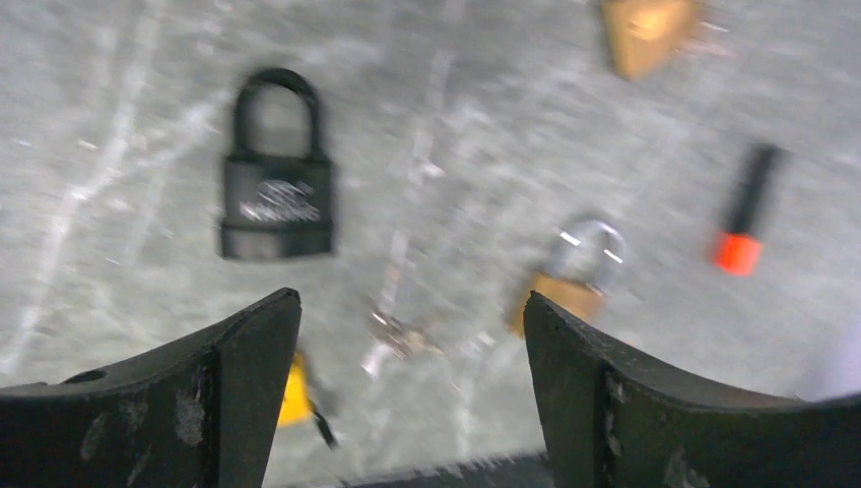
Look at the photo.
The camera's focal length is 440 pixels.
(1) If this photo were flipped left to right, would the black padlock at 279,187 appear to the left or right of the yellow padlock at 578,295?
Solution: Right.
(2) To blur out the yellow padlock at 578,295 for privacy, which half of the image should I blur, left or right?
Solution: Right.
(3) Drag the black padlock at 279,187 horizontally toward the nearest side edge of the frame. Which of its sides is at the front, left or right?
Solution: Left.
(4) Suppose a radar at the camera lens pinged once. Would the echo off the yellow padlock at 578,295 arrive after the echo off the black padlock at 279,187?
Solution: Yes.
